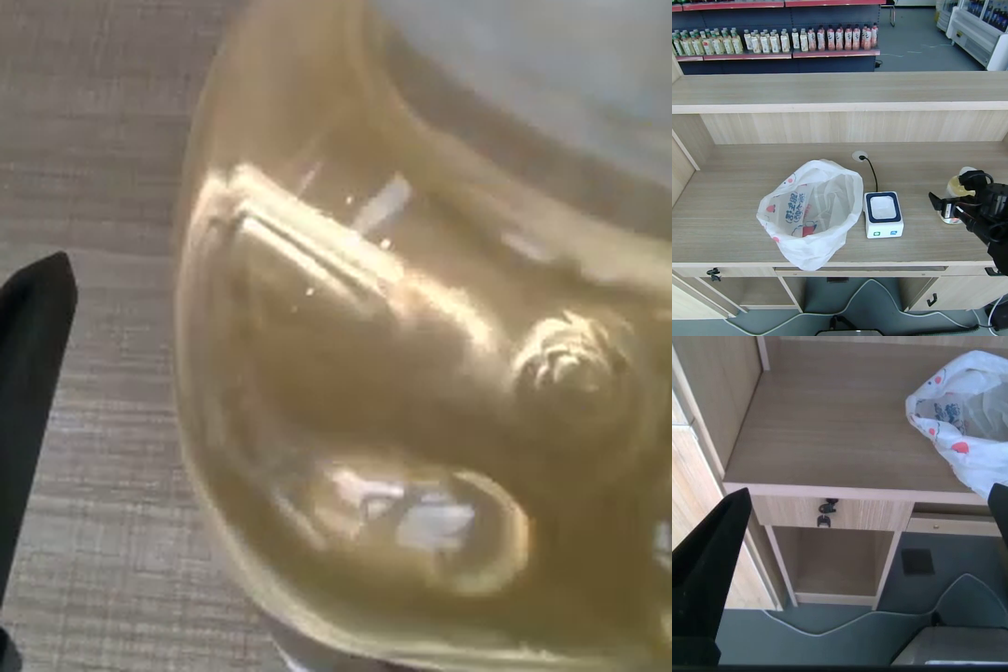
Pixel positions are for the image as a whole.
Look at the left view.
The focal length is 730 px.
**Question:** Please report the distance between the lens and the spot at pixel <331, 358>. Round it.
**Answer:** 19 centimeters

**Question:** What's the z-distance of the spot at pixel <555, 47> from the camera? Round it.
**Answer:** 24 centimeters

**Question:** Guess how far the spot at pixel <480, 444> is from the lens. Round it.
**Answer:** 18 centimeters

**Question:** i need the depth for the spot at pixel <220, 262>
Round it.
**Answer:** 19 centimeters

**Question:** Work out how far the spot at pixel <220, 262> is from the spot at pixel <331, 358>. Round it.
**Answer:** 4 centimeters

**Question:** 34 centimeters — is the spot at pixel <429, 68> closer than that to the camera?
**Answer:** Yep

